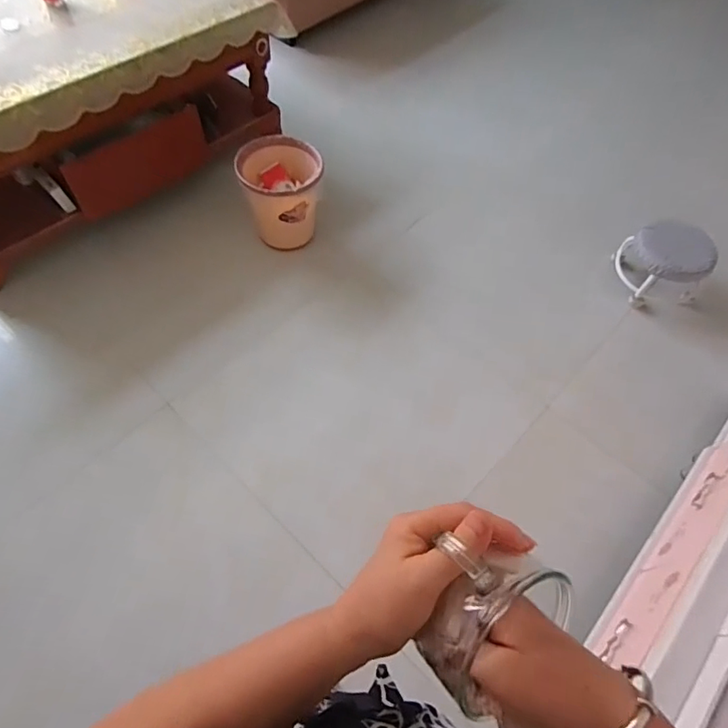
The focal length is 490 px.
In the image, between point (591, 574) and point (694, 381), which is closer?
point (591, 574)

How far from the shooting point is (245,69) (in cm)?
186.3

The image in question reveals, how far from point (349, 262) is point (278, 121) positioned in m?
0.724

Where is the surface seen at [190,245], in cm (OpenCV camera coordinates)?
(-61.4, -41.5, 177.4)

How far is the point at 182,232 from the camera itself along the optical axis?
1763 mm

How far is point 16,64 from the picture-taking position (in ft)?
4.663

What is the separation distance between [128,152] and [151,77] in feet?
0.776

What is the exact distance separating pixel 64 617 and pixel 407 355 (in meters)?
1.362

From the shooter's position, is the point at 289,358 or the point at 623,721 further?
the point at 289,358

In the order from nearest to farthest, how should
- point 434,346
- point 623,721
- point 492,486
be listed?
point 623,721 → point 492,486 → point 434,346

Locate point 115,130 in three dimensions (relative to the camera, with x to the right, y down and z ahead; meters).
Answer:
(-0.812, -0.761, 1.665)

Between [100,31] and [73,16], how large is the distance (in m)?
0.108

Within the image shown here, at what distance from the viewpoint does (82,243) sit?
161.7 centimetres

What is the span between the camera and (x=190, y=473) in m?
1.611

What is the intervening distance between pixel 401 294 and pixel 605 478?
3.036ft

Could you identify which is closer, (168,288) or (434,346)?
(168,288)

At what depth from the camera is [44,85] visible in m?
1.371

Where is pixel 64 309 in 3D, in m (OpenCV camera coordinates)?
(-0.944, -0.169, 1.579)

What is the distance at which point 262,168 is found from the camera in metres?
1.705

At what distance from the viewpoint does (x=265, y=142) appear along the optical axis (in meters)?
1.616

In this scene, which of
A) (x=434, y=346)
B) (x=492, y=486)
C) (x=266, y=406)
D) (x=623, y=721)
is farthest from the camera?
(x=434, y=346)

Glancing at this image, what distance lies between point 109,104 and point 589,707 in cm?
183.1

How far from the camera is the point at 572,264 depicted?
207.5cm
